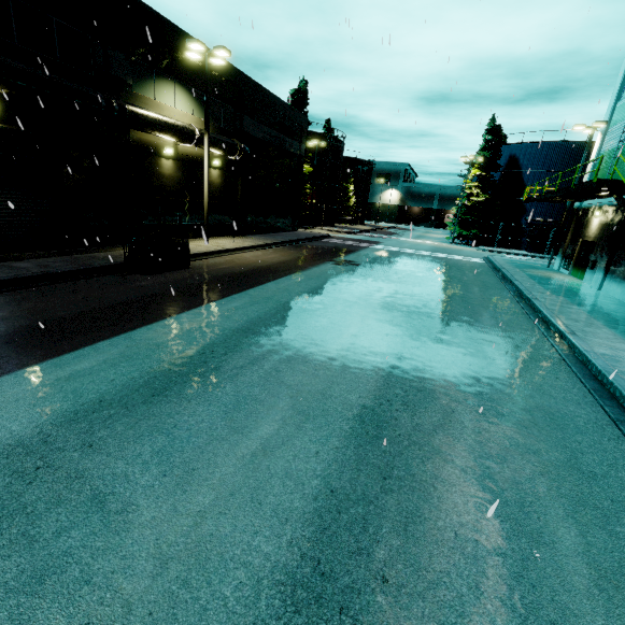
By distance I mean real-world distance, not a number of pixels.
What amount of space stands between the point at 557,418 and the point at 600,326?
7730 millimetres

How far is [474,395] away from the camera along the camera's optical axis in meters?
6.68

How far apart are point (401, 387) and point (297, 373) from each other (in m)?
2.04

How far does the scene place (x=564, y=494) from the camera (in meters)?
4.40

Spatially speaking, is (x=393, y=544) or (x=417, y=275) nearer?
(x=393, y=544)

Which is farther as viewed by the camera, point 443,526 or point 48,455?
point 48,455

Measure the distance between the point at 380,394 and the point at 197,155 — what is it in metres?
21.0

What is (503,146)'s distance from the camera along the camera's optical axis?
44.0 metres

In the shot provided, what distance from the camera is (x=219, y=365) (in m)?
6.72

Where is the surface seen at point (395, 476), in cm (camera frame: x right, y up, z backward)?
(105, -209, -436)

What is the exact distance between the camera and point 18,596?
2.59 meters

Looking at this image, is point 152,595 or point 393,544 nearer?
point 152,595

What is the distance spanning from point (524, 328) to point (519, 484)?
27.5 ft

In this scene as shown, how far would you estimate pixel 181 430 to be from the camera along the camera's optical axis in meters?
4.72

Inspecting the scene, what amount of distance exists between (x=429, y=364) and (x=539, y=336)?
528 cm

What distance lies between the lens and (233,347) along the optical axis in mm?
7566

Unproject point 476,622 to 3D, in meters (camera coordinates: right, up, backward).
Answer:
(1.37, -2.60, -2.83)

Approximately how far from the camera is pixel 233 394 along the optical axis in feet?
18.9

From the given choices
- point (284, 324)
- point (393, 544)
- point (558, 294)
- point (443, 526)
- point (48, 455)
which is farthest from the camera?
point (558, 294)

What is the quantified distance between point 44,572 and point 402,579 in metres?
3.13

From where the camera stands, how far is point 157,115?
16.8 metres

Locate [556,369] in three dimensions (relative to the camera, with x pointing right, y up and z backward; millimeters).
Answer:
(5842, -1381, -8387)

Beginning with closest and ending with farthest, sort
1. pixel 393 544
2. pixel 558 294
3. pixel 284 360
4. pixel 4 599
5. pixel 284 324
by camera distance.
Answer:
pixel 4 599, pixel 393 544, pixel 284 360, pixel 284 324, pixel 558 294
